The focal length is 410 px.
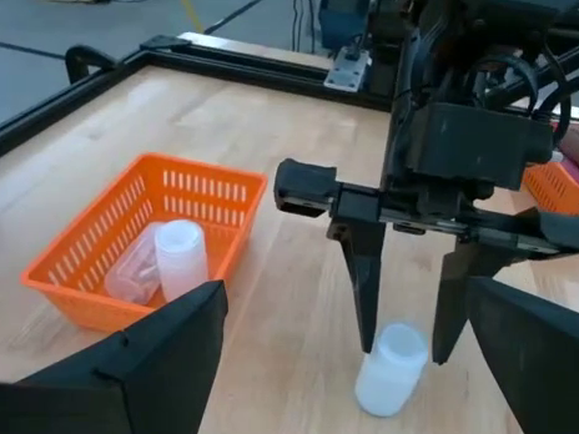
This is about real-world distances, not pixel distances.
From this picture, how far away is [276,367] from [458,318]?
0.124 metres

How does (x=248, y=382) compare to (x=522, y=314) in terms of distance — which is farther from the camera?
(x=248, y=382)

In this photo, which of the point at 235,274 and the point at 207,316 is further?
the point at 235,274

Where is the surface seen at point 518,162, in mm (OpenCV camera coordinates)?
(99, -23, 168)

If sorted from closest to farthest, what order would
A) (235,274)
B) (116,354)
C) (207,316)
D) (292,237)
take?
(116,354) < (207,316) < (235,274) < (292,237)

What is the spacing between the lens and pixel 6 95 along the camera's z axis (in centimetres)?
226.1

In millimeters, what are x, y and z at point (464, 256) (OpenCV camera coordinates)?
(104, 23, 234)

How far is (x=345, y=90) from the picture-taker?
59.2 cm

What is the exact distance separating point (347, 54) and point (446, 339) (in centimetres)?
57.2

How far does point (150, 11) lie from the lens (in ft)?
11.832

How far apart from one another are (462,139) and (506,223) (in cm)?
9.1

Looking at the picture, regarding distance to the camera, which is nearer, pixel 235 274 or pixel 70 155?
pixel 235 274

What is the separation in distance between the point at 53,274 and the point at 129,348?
0.230 meters

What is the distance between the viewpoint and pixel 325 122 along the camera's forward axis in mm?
551

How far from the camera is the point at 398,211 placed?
23.0 cm

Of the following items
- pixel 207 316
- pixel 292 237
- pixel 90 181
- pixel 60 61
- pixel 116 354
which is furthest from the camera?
pixel 60 61

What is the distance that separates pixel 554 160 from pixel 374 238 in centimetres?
31.7

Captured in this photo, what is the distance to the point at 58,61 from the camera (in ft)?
8.730

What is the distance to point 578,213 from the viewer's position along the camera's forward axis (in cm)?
40.0

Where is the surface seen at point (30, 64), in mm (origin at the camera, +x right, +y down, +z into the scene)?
(-1606, -951, 2593)

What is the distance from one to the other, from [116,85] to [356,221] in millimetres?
500

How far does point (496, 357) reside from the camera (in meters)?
0.091

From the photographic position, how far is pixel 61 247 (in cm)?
27.0
